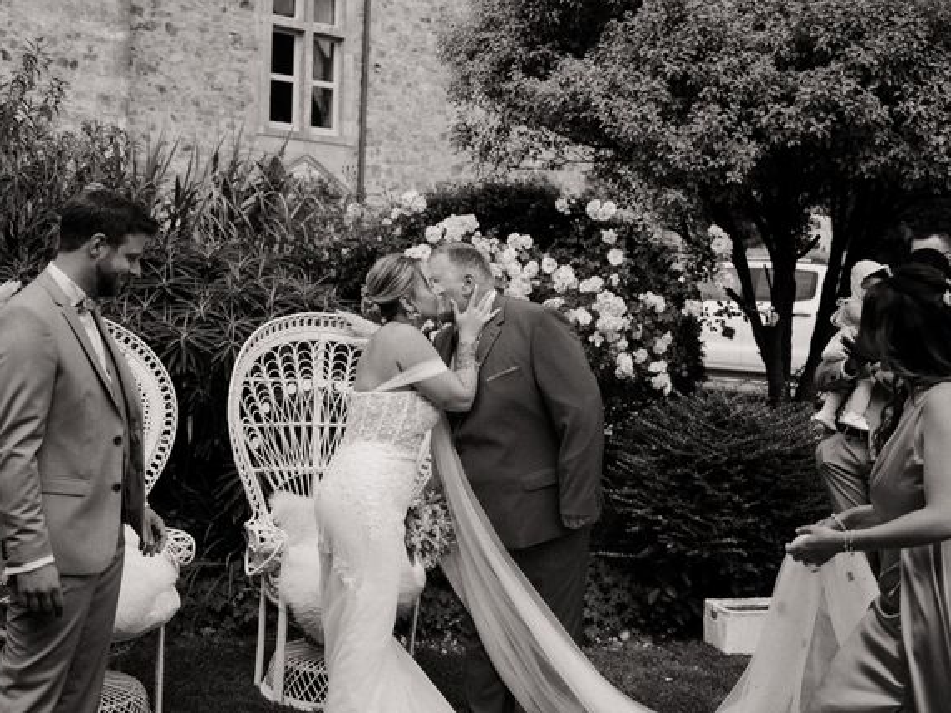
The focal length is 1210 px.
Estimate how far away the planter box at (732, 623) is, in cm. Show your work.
Endpoints: (702, 625), (764, 625)
Physical size ≈ 31.4 cm
Size in the image = 764 - 702 = 62 px
Distance = focal length · physical size / size in the image = 1210 · 31.4 / 62 = 612.8 cm
